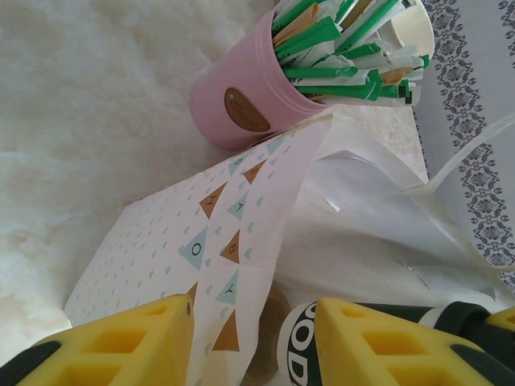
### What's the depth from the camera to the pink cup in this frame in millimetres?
That's 306 mm.

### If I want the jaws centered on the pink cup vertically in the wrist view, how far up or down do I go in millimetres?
Just 20 mm up.

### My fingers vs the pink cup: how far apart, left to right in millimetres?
Maybe 9 mm to the left.

